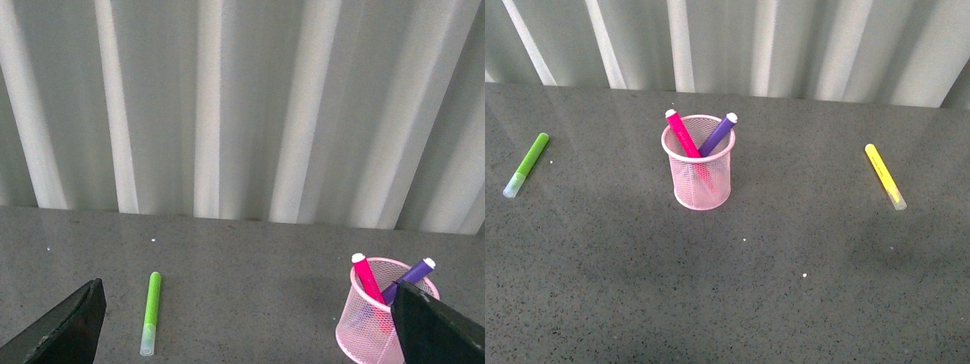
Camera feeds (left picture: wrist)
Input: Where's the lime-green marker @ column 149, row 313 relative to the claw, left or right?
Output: left
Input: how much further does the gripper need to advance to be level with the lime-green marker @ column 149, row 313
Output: 10 in
